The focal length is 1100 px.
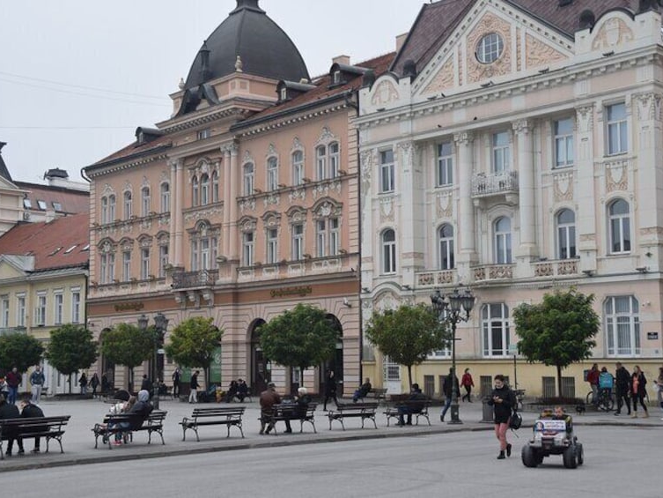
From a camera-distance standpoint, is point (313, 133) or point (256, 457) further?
point (313, 133)

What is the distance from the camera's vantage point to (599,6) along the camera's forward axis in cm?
4192

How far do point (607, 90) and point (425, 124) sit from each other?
8.94 meters

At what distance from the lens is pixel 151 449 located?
2341 cm

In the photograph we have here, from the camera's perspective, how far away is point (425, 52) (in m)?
48.4

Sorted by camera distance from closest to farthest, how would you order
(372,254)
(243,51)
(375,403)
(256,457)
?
(256,457) < (375,403) < (372,254) < (243,51)

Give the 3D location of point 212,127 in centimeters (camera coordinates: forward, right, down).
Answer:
(5652, -612, -626)

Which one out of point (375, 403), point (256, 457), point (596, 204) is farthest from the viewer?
point (596, 204)

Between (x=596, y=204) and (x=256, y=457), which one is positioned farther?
(x=596, y=204)

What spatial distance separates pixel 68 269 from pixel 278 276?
20548 mm

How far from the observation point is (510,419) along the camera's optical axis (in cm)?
2021

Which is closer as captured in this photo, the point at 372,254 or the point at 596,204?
the point at 596,204

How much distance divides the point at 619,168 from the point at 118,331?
27.4 m

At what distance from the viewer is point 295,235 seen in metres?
52.4

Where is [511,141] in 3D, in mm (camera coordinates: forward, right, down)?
(43472, 7167, -4265)

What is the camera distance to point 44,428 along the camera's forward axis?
2219cm

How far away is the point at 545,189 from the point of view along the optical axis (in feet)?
139

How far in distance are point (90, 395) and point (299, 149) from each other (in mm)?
18356

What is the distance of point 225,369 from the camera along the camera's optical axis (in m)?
54.3

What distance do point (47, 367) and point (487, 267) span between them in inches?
1382

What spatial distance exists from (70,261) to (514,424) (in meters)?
52.2

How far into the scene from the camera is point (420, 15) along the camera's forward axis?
50592mm

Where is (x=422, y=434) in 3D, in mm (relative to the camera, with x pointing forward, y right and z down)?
(27482, 2275, 4638)
